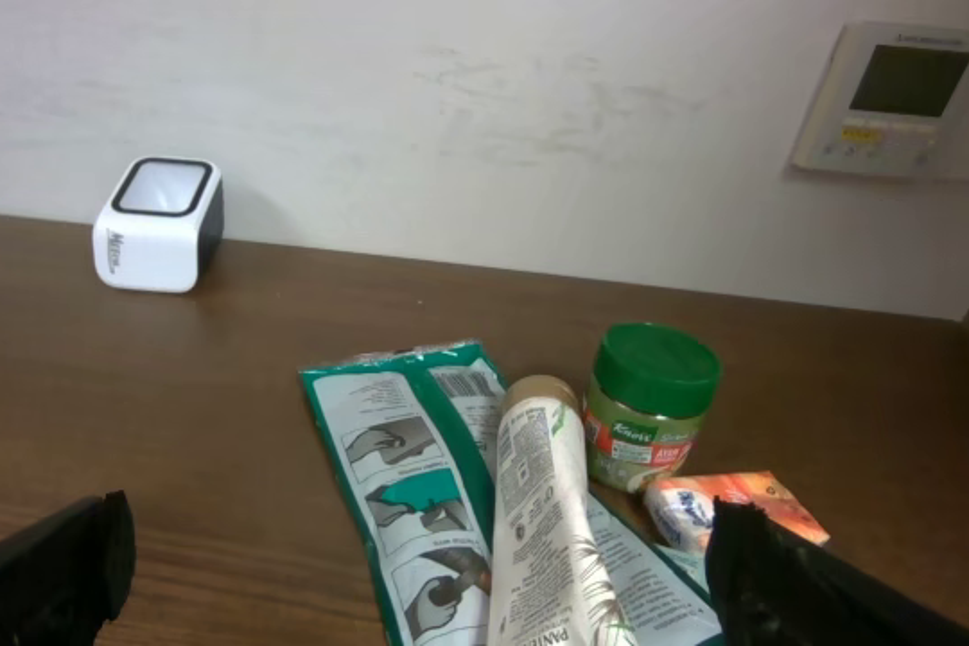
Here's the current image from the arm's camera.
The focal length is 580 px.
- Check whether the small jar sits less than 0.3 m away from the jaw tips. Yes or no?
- yes
